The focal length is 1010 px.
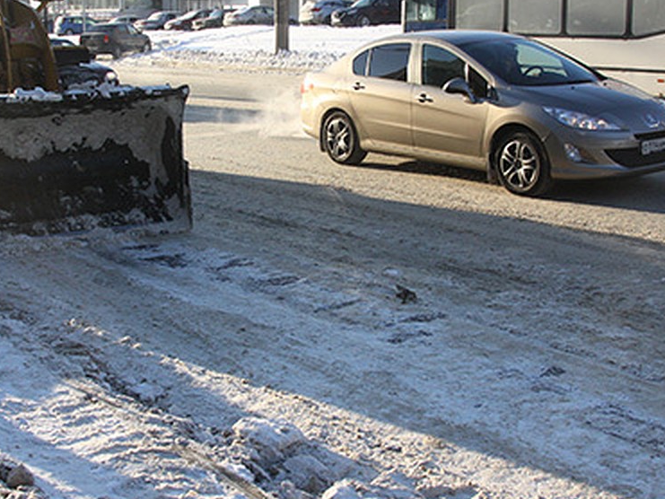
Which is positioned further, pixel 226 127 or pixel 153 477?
pixel 226 127

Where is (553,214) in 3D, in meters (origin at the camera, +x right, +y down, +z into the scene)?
(1.97, -0.31, 9.13)

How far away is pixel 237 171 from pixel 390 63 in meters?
2.12

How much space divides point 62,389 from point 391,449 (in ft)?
5.61

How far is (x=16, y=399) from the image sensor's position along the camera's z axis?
4.92 meters

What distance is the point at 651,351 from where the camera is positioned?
18.7 feet

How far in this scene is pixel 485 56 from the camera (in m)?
10.5

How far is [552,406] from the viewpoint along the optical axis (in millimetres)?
4979

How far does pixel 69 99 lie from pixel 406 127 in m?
4.07

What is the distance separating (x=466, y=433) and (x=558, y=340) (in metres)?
1.39

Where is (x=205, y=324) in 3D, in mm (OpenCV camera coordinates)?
(-777, 455, 6201)

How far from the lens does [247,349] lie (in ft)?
18.9

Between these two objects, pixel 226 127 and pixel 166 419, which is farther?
pixel 226 127

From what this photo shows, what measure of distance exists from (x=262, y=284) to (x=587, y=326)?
2207 mm

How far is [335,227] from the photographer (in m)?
8.69

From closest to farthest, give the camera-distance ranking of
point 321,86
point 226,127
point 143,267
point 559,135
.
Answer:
point 143,267, point 559,135, point 321,86, point 226,127

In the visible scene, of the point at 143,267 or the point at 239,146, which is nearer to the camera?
the point at 143,267

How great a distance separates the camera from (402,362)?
5547 mm

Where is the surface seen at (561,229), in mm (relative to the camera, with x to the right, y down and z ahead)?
(1920, -173, 8573)

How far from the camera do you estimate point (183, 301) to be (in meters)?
6.67

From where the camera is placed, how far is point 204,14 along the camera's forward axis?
68924 mm

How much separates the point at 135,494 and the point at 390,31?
42.7 metres

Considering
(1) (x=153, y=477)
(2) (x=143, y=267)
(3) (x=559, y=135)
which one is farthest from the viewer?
(3) (x=559, y=135)
